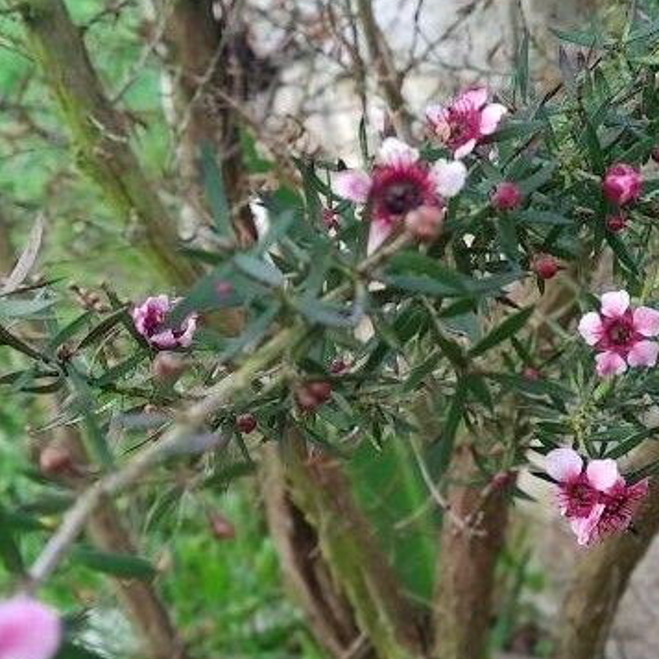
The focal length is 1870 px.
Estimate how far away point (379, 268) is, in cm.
23.9
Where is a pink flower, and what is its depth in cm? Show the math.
Location: (399, 187)
Edges: (340, 196), (464, 170)
Size in the image = sqrt((464 - 340)^2 + (196 - 170)^2) = 127 px
Real size ≈ 1.6 cm
Distance from the camera = focal length * real size / size in the image = 1870 * 1.6 / 127 = 23.6 cm
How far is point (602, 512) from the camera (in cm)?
28.4
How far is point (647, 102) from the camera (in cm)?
30.4
